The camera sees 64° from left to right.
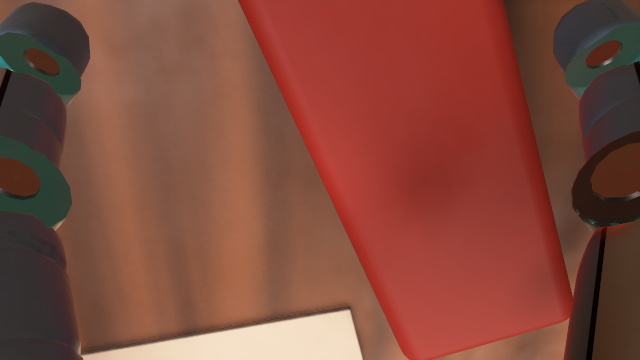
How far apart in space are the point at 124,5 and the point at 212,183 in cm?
7.6

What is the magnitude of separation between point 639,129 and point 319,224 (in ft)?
0.555

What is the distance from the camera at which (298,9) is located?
0.462ft

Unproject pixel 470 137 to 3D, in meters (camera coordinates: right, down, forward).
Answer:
(0.046, -0.013, 0.159)

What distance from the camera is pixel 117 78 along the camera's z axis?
0.196m

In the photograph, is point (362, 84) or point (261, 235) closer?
point (362, 84)

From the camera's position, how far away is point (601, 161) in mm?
65

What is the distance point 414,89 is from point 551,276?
0.088 meters

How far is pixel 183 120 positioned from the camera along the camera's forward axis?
204 mm

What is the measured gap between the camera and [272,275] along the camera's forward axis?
9.46 inches

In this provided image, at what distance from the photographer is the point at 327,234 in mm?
230

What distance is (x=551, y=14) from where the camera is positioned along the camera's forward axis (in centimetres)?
18.5

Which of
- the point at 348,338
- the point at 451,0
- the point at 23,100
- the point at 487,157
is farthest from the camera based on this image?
the point at 348,338

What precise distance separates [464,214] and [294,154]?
0.242ft

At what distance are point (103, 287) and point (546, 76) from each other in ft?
0.701

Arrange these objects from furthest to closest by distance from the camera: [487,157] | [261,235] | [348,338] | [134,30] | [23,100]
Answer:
1. [348,338]
2. [261,235]
3. [134,30]
4. [487,157]
5. [23,100]

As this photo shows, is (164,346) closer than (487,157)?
No

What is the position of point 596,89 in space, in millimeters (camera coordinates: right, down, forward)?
(41, -13, 76)

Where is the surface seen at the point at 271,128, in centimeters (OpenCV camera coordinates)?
(-1.9, -2.1, 20.6)

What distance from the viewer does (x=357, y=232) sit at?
17.6 cm

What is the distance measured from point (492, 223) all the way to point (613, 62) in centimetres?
10.2

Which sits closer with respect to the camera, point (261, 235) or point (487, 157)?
point (487, 157)

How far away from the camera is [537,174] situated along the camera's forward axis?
16.6cm
